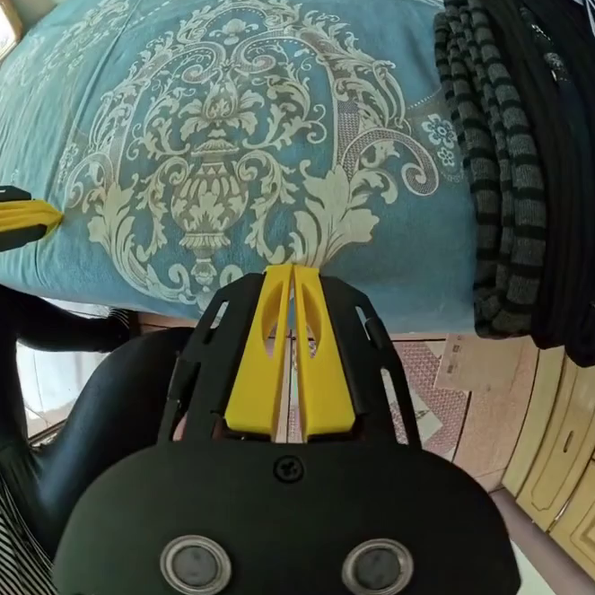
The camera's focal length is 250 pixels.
* **point x=370, y=94 distance from viewpoint:** 7.6 inches
* **3D distance between point x=393, y=94 and point x=95, y=115:** 14.5 inches
* **point x=89, y=153 depth from viewpoint:** 8.2 inches
* **point x=276, y=168 camera depth:** 7.7 inches
